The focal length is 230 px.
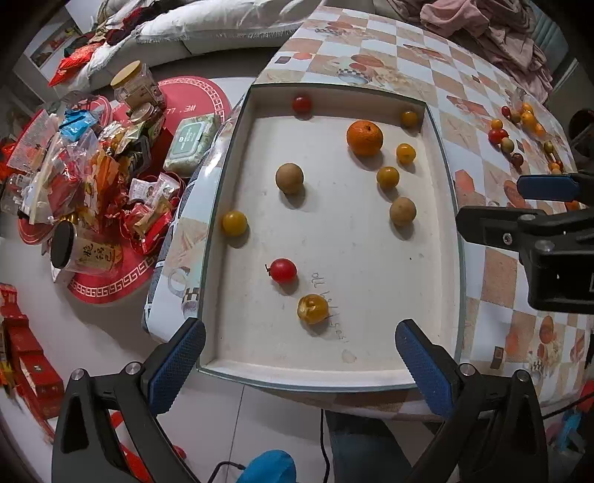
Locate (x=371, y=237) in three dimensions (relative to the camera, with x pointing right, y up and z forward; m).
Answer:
(0.063, 0.014, 0.193)

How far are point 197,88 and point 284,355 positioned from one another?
736 mm

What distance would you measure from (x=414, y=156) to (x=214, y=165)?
21.1 cm

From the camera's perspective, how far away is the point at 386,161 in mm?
211

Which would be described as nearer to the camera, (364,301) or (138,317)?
(364,301)

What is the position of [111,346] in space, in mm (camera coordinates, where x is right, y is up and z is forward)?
(-864, -428, 727)

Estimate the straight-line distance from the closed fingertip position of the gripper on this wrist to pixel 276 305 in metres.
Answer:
0.057

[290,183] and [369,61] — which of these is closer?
[290,183]

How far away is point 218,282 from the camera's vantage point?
190 millimetres

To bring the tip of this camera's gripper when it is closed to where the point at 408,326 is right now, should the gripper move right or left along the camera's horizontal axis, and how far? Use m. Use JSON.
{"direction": "right", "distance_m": 0.053}

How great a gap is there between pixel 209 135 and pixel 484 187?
0.482 m

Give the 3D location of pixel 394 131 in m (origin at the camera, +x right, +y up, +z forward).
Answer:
(0.110, 0.141, 0.222)

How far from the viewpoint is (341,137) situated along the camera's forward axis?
219 mm

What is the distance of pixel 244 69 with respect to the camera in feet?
3.147

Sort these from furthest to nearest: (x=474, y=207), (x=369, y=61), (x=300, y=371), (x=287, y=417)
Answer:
1. (x=287, y=417)
2. (x=369, y=61)
3. (x=300, y=371)
4. (x=474, y=207)

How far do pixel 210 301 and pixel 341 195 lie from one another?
0.483ft

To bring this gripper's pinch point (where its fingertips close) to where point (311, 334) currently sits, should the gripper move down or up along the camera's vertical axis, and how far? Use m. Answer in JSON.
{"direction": "down", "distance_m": 0.030}

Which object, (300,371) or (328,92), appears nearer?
(300,371)

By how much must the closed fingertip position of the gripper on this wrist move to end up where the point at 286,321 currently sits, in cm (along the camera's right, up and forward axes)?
(-1.0, -2.0, 5.0)

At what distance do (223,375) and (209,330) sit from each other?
0.042 meters

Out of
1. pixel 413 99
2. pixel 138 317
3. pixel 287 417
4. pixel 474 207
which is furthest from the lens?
pixel 138 317

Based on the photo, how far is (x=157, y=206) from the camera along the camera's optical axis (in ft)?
1.207

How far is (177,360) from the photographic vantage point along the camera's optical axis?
0.257 feet

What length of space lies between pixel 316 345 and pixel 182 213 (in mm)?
183

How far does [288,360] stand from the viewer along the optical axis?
0.174m

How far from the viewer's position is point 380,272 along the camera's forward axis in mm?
186

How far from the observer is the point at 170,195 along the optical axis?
1.249 feet
